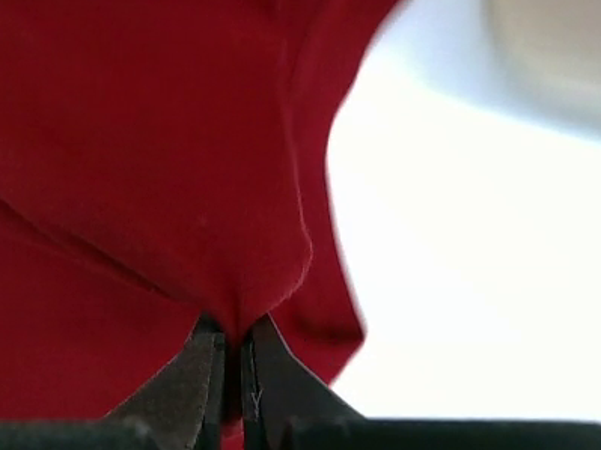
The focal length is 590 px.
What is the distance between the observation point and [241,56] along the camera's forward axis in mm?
199

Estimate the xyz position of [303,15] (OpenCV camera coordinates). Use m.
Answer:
(0.001, -0.073, 0.206)

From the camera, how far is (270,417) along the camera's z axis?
7.8 cm

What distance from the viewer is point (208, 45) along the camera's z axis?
0.645 ft

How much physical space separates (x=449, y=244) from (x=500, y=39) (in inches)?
3.28

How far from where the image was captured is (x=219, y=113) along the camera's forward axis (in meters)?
0.199

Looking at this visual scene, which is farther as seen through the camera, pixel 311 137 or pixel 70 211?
pixel 311 137

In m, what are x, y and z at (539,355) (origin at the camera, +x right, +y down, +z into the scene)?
(0.109, 0.060, 0.282)

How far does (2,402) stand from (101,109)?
12.0cm

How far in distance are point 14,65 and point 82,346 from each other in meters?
0.104

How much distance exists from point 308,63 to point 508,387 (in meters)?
0.178

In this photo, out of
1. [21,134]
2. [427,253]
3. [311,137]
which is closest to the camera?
[21,134]

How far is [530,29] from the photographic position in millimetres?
234

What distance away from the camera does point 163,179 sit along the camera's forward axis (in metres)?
0.194

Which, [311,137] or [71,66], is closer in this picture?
[71,66]

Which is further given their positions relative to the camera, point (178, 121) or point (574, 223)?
point (574, 223)

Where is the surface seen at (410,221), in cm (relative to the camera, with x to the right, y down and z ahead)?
(4.5, -0.1, 25.0)

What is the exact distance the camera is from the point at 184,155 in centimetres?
19.6

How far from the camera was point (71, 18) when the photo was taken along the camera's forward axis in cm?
18.8

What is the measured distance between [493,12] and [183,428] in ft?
0.685

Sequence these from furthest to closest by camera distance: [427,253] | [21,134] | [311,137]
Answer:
1. [427,253]
2. [311,137]
3. [21,134]

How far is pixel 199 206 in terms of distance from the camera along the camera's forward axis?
193 mm

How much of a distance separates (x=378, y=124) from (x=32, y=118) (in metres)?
0.128
